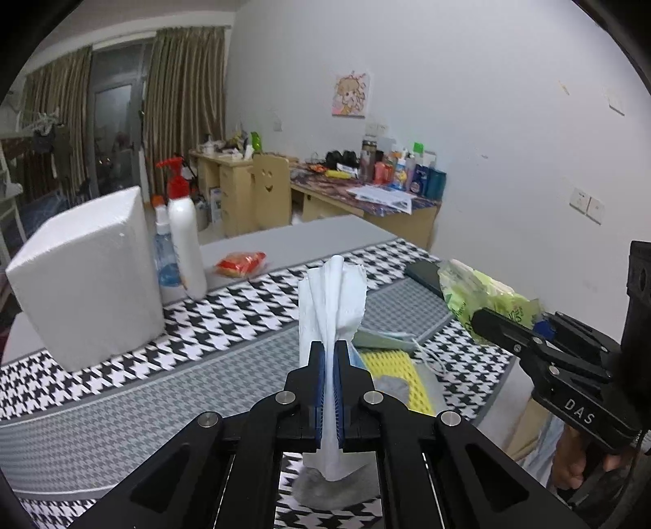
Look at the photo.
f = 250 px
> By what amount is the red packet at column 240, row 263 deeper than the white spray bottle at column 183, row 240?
Approximately 4.1in
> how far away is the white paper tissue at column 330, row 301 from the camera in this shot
Approximately 4.9in
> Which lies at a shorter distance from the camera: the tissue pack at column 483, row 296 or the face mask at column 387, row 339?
The tissue pack
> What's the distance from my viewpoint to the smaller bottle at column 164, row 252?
Approximately 12.8in
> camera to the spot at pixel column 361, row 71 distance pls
Approximately 43.5in
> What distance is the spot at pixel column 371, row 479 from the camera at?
Approximately 6.4in
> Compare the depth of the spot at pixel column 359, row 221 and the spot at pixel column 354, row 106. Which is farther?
The spot at pixel column 354, row 106
